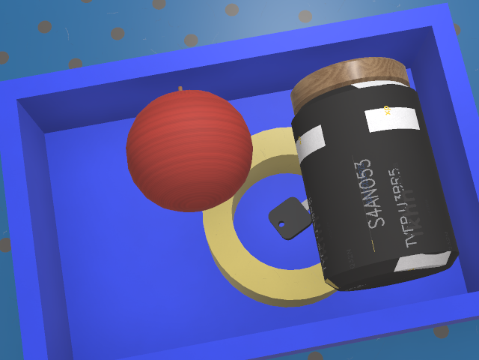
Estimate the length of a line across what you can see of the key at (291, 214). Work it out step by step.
True size ~ 2.3 cm
Opposite edges: (282, 202), (303, 230)
Size in the image = sqrt((303 - 282)**2 + (230 - 202)**2) = 35 px
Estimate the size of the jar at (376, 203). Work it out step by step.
True size ~ 13.5 cm
Opposite edges: (344, 61), (395, 284)
Size in the image = sqrt((395 - 344)**2 + (284 - 61)**2) = 229 px
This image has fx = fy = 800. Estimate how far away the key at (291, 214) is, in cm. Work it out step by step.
Depth = focal length * true size / size in the image = 800 * 2.3 / 35 = 52.6 cm
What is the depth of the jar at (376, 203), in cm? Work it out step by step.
Depth = focal length * true size / size in the image = 800 * 13.5 / 229 = 47.2 cm
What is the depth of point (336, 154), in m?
0.448
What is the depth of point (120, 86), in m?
0.523
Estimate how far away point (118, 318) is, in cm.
54.8
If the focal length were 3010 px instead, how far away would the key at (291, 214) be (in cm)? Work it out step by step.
Depth = focal length * true size / size in the image = 3010 * 2.3 / 35 = 197.8 cm
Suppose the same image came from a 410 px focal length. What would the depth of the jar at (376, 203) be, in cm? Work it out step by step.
Depth = focal length * true size / size in the image = 410 * 13.5 / 229 = 24.2 cm
